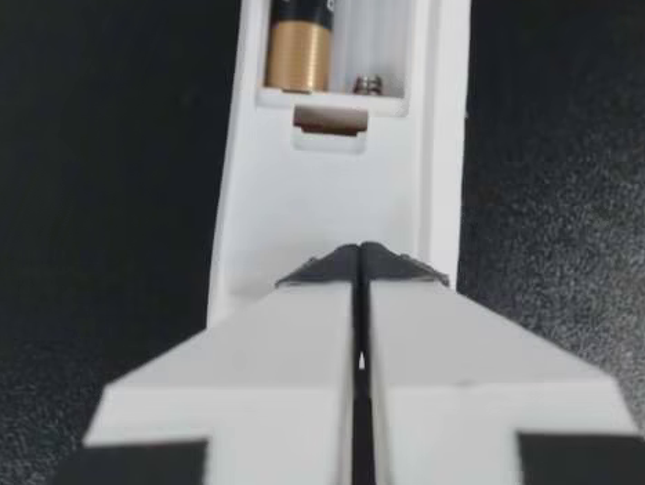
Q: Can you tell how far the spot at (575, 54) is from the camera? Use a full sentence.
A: The distance from the camera to the spot at (575, 54) is 22.5 centimeters.
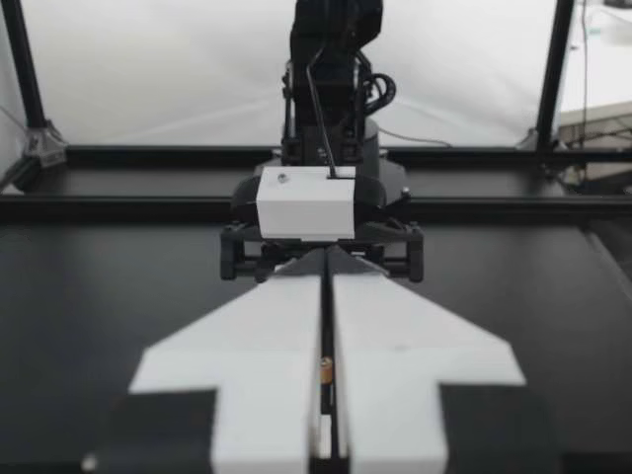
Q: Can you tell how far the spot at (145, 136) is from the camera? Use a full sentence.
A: The distance from the camera to the spot at (145, 136) is 94.7 centimeters.
